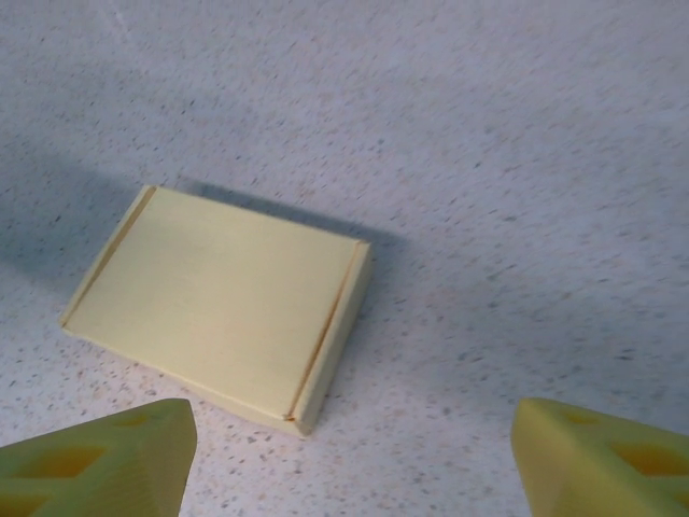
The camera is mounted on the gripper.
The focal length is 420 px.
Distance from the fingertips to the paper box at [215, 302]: 15 cm.
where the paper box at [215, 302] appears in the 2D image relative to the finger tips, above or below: Above.
